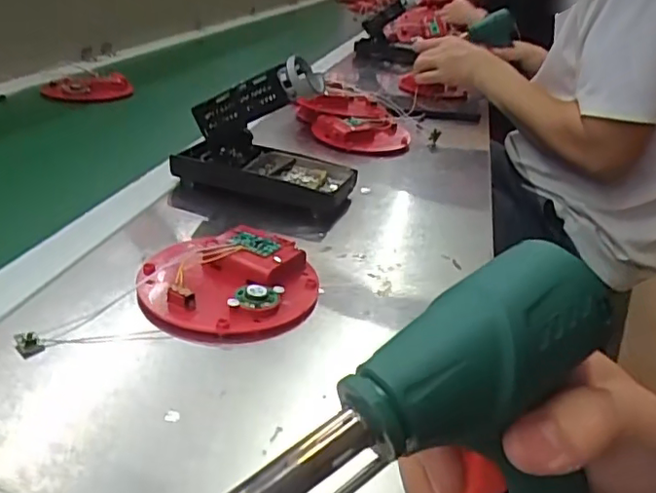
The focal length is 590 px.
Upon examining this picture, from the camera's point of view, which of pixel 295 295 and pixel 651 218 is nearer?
pixel 295 295

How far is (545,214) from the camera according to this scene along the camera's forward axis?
92.2 cm

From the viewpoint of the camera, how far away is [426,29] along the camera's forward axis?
1410mm

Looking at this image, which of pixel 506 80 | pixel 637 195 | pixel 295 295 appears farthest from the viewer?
pixel 506 80

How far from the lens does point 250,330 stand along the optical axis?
14.32 inches

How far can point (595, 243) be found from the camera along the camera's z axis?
0.916 metres

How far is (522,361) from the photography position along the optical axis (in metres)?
0.173

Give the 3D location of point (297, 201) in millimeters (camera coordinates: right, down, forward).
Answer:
(-28, -41, 534)

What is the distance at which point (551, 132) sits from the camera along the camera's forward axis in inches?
37.13

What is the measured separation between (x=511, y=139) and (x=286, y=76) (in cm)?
63.0

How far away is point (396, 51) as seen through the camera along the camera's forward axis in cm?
125.8

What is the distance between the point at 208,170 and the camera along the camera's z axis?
1.807ft

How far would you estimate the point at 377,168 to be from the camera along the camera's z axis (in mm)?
674

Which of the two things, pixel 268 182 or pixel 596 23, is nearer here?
pixel 268 182

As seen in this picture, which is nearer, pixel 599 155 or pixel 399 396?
pixel 399 396

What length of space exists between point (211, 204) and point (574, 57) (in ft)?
1.885

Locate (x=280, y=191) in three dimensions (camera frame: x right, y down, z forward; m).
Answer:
(-0.043, -0.050, 0.533)

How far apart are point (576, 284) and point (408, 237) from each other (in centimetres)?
33.6

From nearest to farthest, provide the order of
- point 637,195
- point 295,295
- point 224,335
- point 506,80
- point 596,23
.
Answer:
point 224,335 → point 295,295 → point 596,23 → point 637,195 → point 506,80

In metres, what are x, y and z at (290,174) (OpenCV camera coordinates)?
(-0.036, -0.069, 0.568)

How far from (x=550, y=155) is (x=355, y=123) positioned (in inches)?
15.58

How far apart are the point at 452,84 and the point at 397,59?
0.279 meters

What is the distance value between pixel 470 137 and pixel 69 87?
0.591 m
